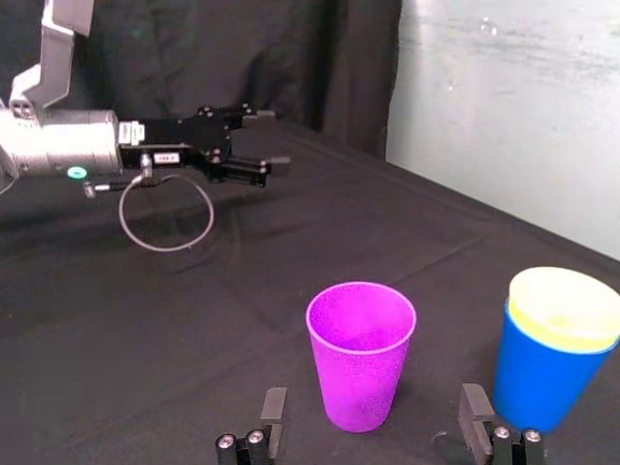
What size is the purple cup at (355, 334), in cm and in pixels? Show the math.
Physical span ≈ 9.3 cm
Edge pixels: (330, 419), (371, 283)
Span in the image = √((371 - 330)² + (419 - 283)²) = 142 px
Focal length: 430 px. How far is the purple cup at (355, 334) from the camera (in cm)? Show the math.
Depth = focal length · physical span / span in the image = 430 · 9.3 / 142 = 28.2 cm
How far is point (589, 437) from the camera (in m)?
0.274
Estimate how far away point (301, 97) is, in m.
0.859
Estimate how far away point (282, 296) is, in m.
0.394
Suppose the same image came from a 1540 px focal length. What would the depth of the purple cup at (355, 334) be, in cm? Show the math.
Depth = focal length · physical span / span in the image = 1540 · 9.3 / 142 = 100.9 cm
